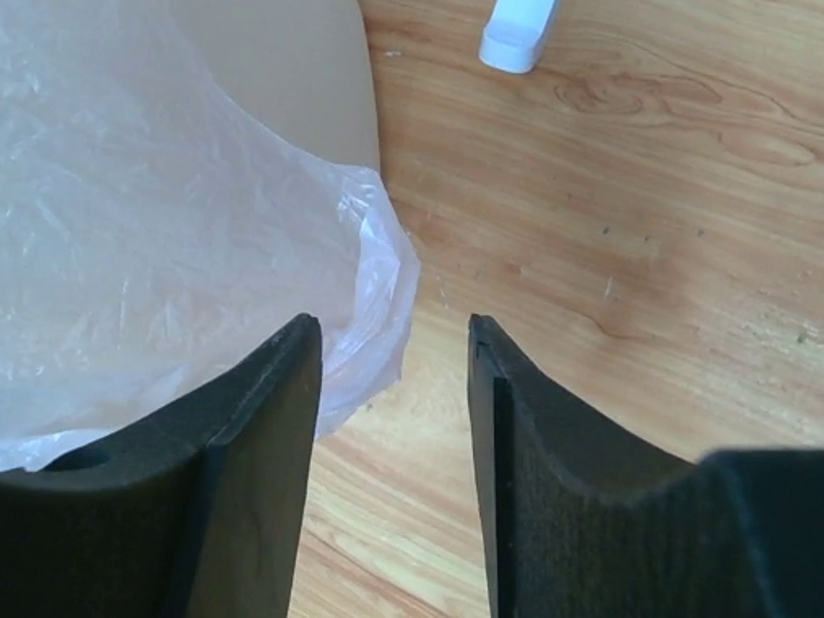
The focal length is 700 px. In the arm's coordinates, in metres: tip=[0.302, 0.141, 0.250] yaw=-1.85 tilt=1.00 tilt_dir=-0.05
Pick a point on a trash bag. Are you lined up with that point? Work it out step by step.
Trash bag: pixel (38, 233)
Where the gripper would land if lowered vertically: (562, 313)
Gap right in the image ≈ -0.088 m
Gap up in the image ≈ 0.023 m
Image right, in the arm's axes = (cos(yaw), sin(yaw)) = (cos(-1.85), sin(-1.85)) = (-0.276, -0.961)
Image up, in the arm's axes = (-sin(yaw), cos(yaw)) = (0.961, -0.276)
Move = gap right × image right + gap up × image up = -0.088 × (-0.276, -0.961) + 0.023 × (0.961, -0.276) = (0.046, 0.078) m
Target = tip + move = (0.302, 0.141) + (0.046, 0.078) = (0.348, 0.219) m
Distance to move = √(0.046² + 0.078²) = 0.091 m
Lined up (within 0.02 m)? 0.091 ≥ 0.02, so no
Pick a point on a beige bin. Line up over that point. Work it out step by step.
Beige bin: pixel (299, 21)
Where the gripper would land if lowered vertically: (562, 313)
Gap right in the image ≈ -0.112 m
Gap up in the image ≈ 0.143 m
Image right, in the arm's axes = (cos(yaw), sin(yaw)) = (cos(-1.85), sin(-1.85)) = (-0.276, -0.961)
Image up, in the arm's axes = (-sin(yaw), cos(yaw)) = (0.961, -0.276)
Move = gap right × image right + gap up × image up = -0.112 × (-0.276, -0.961) + 0.143 × (0.961, -0.276) = (0.168, 0.068) m
Target = tip + move = (0.302, 0.141) + (0.168, 0.068) = (0.470, 0.209) m
Distance to move = √(0.168² + 0.068²) = 0.181 m
Already lined up (within 0.02 m)? 0.181 ≥ 0.02, so no
